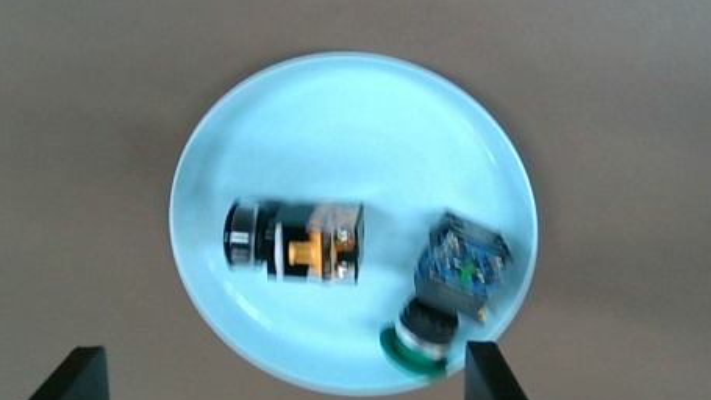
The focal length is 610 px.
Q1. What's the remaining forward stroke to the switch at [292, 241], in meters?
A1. 0.127

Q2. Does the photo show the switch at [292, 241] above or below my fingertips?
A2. above

